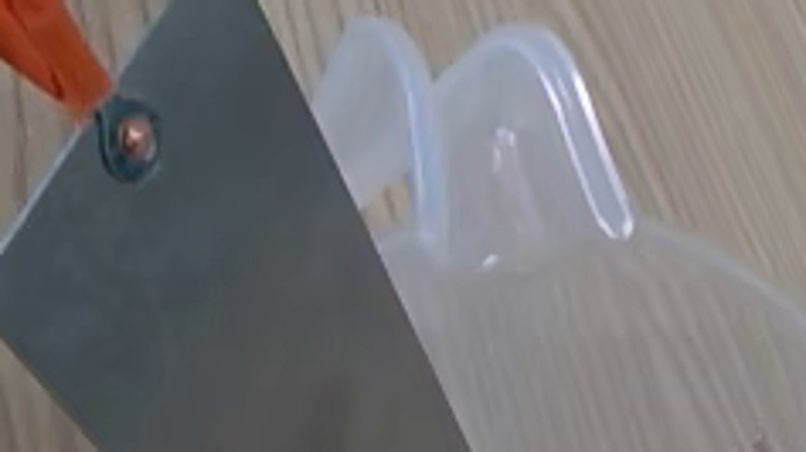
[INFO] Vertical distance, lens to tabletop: 224 millimeters
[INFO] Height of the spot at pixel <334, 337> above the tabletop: 91 millimeters
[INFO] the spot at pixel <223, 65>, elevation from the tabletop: 121 millimeters
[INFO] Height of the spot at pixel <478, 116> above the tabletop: 77 millimeters
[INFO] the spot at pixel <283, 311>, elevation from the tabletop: 100 millimeters
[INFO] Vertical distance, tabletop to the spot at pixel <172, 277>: 114 millimeters
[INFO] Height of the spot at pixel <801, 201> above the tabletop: 0 millimeters
